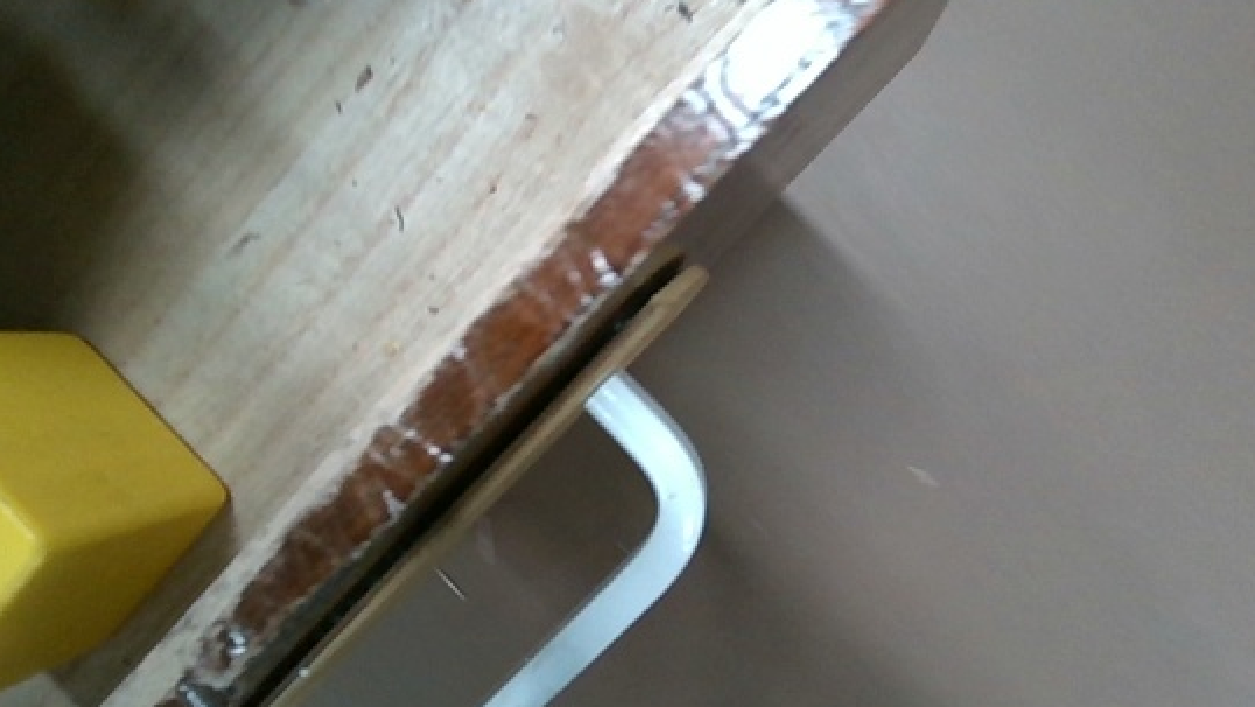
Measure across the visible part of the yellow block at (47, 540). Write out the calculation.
Physical span ≈ 7.0 cm
Edge pixels: (47, 334), (47, 668)
Span in pixels = 668 − 334 = 334 px
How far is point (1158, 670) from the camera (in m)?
0.296
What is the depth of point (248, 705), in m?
0.129
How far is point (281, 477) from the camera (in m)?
0.196
